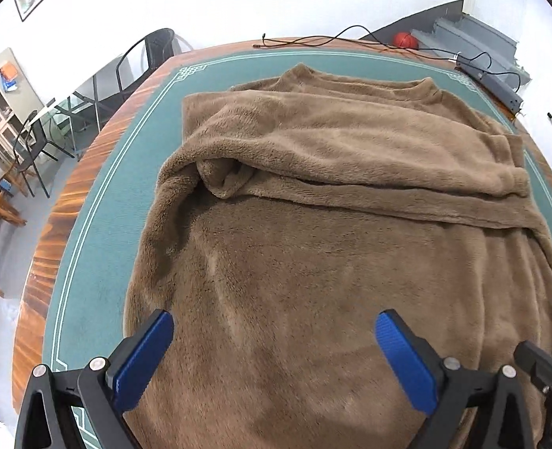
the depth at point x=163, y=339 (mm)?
~92 millimeters
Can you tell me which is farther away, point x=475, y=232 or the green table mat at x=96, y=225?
the green table mat at x=96, y=225
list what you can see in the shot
brown fleecy cloth, green mat, wooden table, black and blue grippers, black chairs, black cable, red ball-like object
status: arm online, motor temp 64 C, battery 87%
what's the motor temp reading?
64 C
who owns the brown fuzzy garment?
can't tell from the photo
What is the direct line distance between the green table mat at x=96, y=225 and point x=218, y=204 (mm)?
~184 millimeters
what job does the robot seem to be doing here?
probably folding a garment
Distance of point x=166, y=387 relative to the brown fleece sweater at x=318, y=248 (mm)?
~157 millimeters
